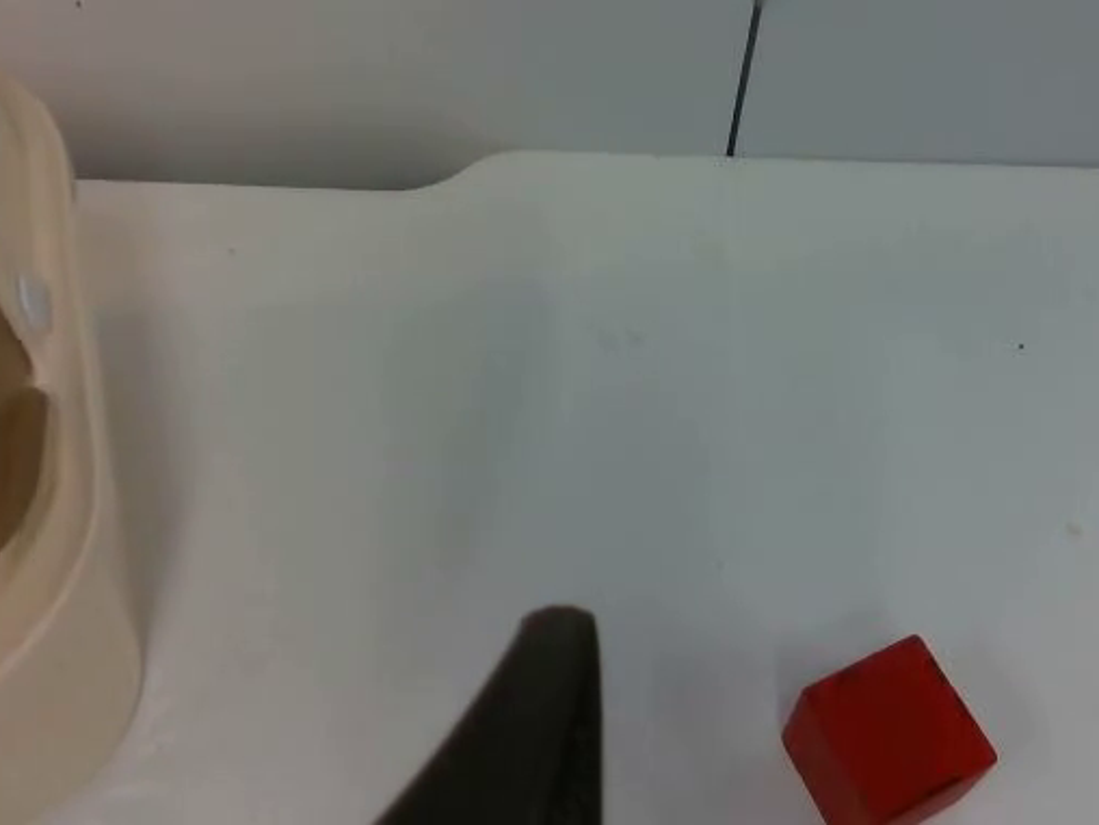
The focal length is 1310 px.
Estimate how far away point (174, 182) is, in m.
0.635
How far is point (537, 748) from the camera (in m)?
0.088
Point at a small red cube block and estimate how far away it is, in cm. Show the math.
Location: (890, 735)
Edge pixels: (806, 785), (961, 699)
Apparent size = sqrt((961 - 806)**2 + (785 - 699)**2) = 177 px
Actual size ~ 6.6 cm
Distance from the camera = focal length * actual size / apparent size = 1310 * 6.6 / 177 = 48.8 cm
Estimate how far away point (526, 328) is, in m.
0.602
